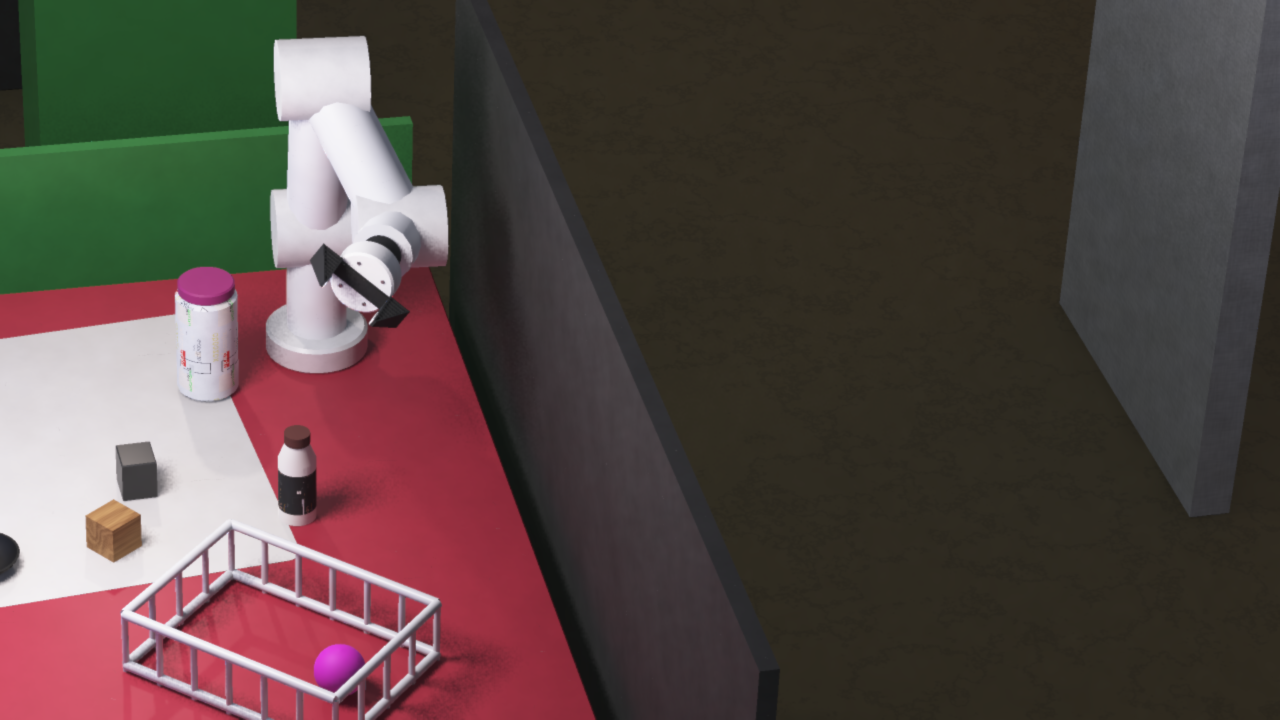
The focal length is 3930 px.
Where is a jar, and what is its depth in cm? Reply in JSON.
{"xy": [206, 334], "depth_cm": 465.7}
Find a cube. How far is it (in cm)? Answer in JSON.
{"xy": [113, 530], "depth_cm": 441.4}
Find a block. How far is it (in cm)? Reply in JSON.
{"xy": [136, 471], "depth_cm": 451.9}
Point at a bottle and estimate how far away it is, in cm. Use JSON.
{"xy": [297, 478], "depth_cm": 447.6}
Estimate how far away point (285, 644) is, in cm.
432.6
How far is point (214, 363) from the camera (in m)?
4.682
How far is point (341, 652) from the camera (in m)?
4.227
